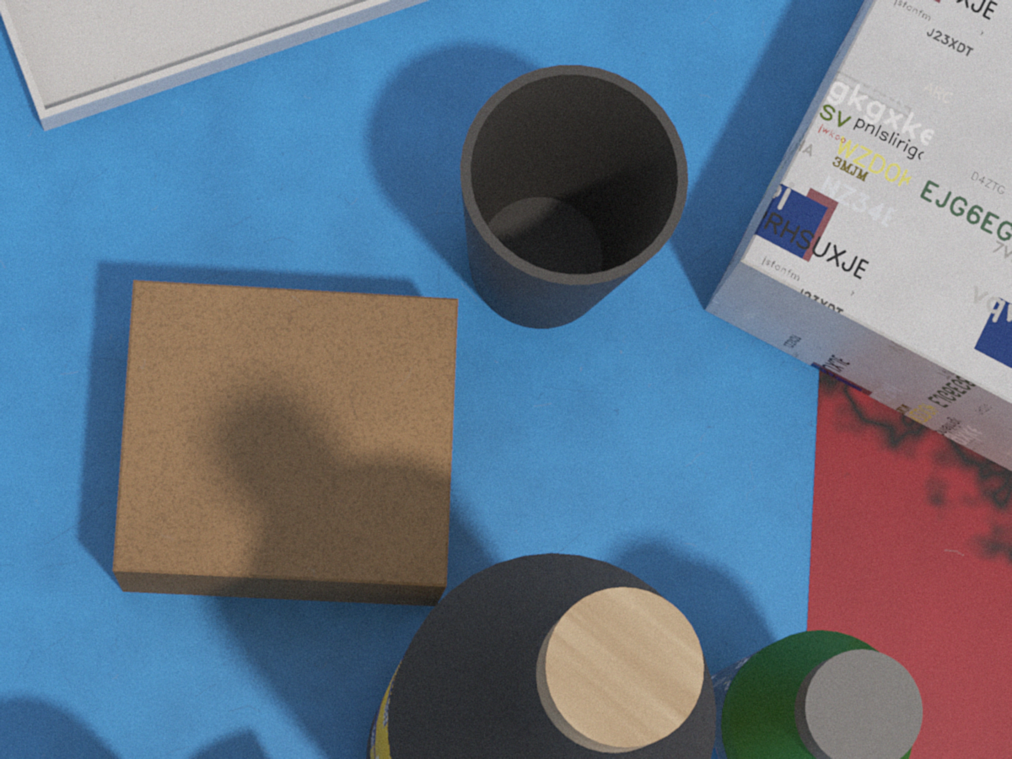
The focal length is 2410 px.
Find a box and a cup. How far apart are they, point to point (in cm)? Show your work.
Box: pixel (287, 444), depth ≈ 71.0 cm
Cup: pixel (567, 191), depth ≈ 77.3 cm
Difference across the image ≈ 11.6 cm
Depth difference = 77.3 - 71.0 = 6.3 cm
Distance = √(difference across the image² + depth difference²) = √(11.6² + 6.3²) = 13.2 cm
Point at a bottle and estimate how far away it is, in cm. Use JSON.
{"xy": [815, 702], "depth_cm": 60.3}
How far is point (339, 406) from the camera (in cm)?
71.3
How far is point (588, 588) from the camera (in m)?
0.544
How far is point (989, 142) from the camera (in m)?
0.735
